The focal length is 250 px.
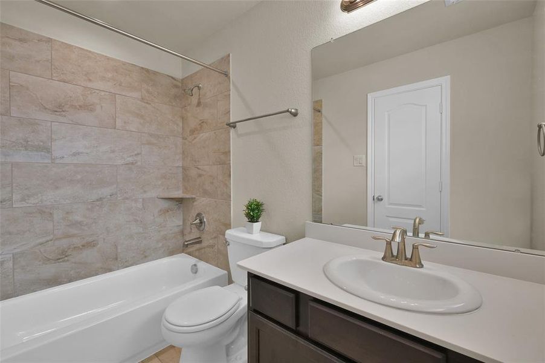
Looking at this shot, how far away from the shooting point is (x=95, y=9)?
189cm

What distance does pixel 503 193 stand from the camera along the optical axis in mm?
964

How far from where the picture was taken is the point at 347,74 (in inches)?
54.3

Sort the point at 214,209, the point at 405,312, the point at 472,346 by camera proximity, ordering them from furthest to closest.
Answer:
the point at 214,209
the point at 405,312
the point at 472,346

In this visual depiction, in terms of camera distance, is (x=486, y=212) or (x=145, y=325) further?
(x=145, y=325)

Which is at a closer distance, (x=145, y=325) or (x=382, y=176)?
(x=382, y=176)

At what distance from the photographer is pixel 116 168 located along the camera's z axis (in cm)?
219

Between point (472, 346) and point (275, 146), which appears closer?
point (472, 346)

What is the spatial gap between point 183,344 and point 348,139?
1.39 meters

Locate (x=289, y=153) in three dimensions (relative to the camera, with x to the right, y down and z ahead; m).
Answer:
(0.11, -0.19, 1.67)

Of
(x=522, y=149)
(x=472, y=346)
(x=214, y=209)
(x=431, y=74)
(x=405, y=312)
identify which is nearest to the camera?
(x=472, y=346)

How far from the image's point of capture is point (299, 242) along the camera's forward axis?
4.69 feet

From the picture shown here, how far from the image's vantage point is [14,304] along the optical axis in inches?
62.5

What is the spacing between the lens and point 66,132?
75.7 inches

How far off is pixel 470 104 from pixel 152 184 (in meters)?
2.47

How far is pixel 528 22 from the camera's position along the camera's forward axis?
93 cm

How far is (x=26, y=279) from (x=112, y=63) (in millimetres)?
1815

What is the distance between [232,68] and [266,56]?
0.40 metres

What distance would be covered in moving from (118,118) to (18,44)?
2.42 ft

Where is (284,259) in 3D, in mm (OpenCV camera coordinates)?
(58, 361, 1144)

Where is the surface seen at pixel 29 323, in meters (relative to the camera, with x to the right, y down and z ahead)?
(-1.60, 0.93, 1.62)

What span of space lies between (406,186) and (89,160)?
7.65ft

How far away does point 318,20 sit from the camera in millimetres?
1492
